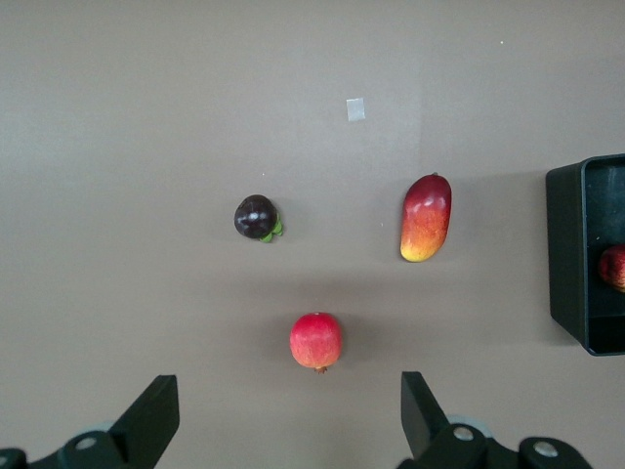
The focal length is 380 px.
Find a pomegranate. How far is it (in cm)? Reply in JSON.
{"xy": [315, 332], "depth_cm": 52.3}
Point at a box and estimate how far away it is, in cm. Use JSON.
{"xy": [578, 229], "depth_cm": 45.5}
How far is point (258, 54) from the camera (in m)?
0.54
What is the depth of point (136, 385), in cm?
62.3
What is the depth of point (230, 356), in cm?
60.1
